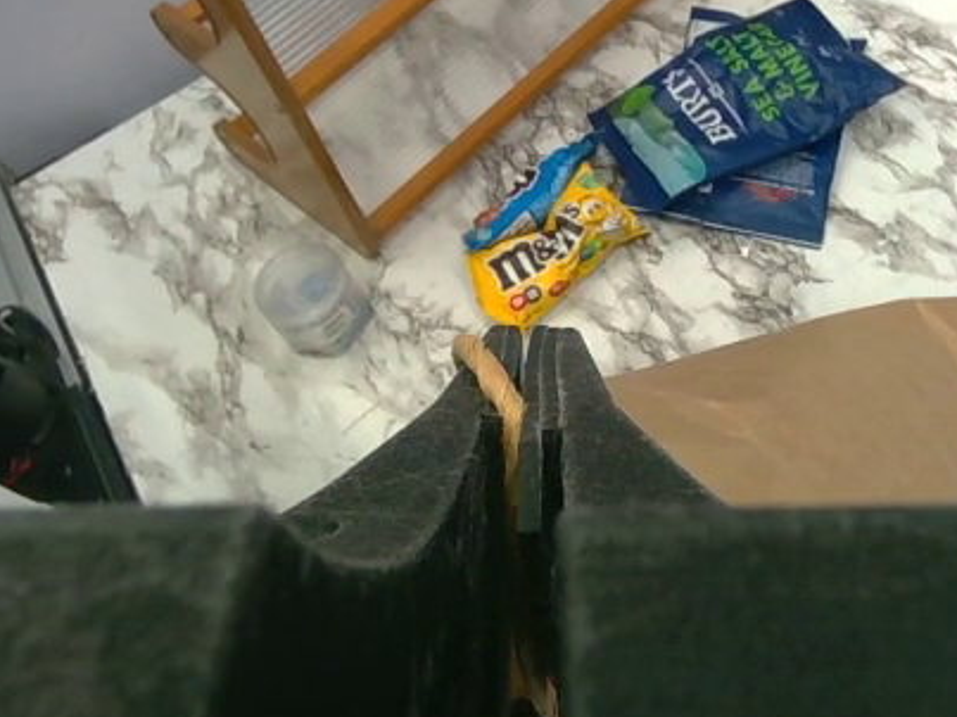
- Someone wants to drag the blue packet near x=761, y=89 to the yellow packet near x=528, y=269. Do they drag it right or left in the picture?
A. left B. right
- A. left
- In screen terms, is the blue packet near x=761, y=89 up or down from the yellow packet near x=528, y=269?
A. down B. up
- B. up
